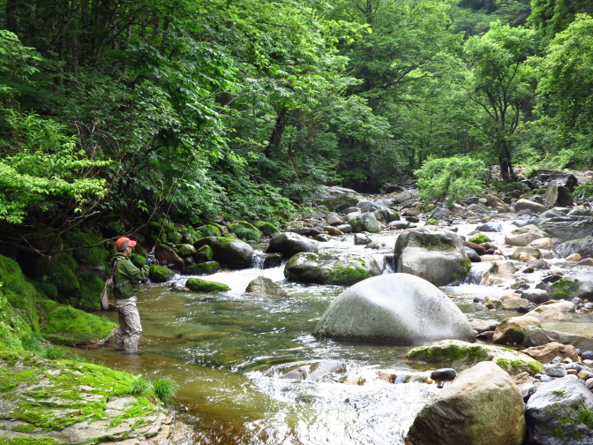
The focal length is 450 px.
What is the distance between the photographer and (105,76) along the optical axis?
9.53 meters

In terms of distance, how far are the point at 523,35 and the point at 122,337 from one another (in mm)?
29569

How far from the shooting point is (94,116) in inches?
320

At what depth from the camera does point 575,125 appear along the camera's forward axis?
1558cm

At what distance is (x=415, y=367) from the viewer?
19.7ft

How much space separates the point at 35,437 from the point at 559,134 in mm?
18659

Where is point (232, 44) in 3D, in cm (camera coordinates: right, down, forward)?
(-163, -454, 1146)

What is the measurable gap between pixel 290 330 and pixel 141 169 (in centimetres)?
425

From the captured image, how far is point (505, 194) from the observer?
29.8m

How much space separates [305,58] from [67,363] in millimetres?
11273

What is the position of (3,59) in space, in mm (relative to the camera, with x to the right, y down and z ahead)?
(-4241, -2353, 6457)

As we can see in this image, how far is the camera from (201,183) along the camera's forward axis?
1239 centimetres

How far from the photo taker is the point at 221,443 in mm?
4044

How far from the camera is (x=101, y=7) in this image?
36.1 ft

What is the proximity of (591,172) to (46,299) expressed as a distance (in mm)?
37662

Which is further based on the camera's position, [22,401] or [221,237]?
[221,237]

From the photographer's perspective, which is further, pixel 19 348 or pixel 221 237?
pixel 221 237

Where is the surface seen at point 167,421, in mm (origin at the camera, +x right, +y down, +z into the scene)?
(-1202, 1850, 4168)

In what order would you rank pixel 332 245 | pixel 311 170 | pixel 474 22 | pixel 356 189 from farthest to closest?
pixel 474 22 → pixel 356 189 → pixel 311 170 → pixel 332 245

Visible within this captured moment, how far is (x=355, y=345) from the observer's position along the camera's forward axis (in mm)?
7111

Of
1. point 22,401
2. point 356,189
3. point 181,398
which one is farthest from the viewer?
point 356,189

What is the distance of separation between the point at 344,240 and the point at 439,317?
37.5 ft

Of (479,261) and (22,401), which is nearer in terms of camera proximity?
(22,401)
